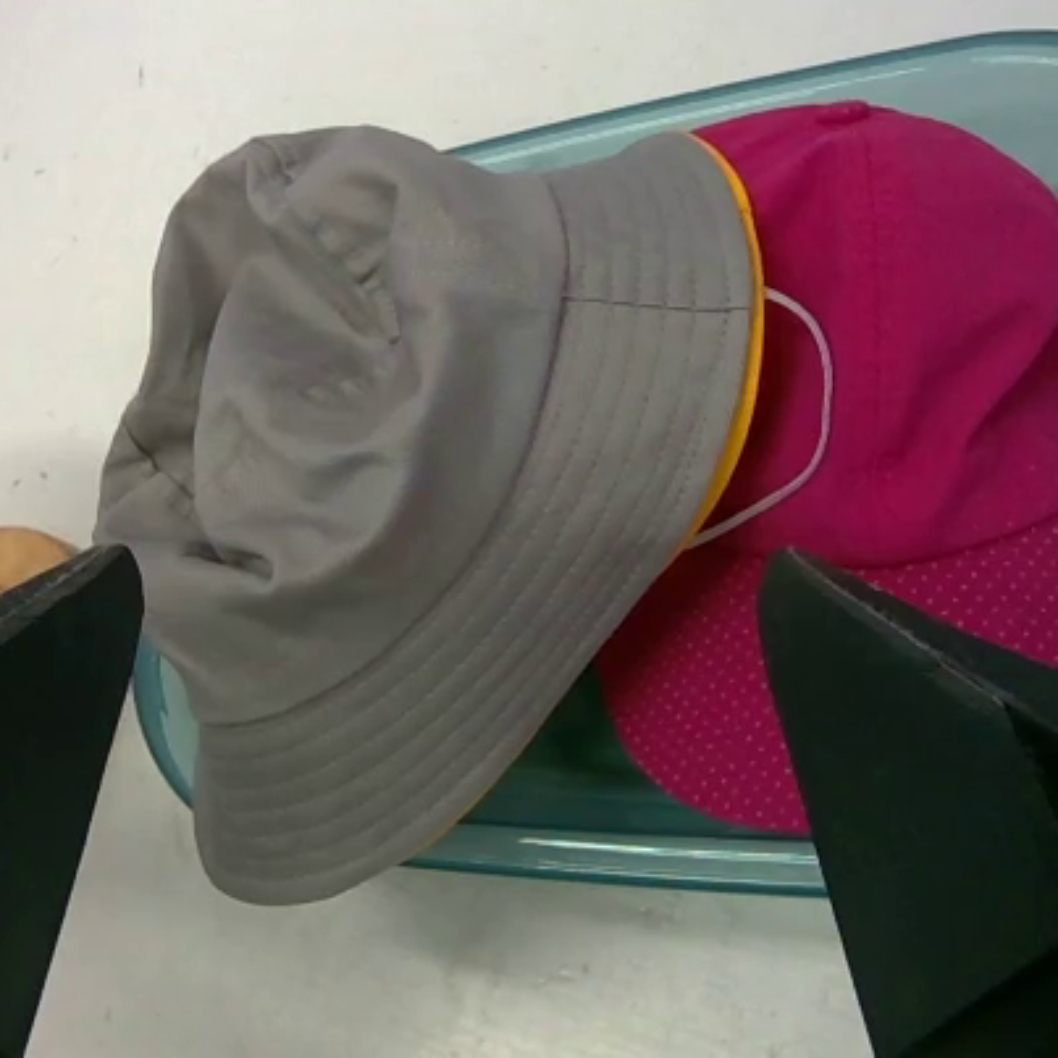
Is the grey cloth hat seen at (421, 434) less wide than 24 centimetres?
Yep
Keeping the magenta cloth hat seen at (998, 479) where it is, which way must the grey cloth hat seen at (421, 434) be moved to reach it, right or left?
right
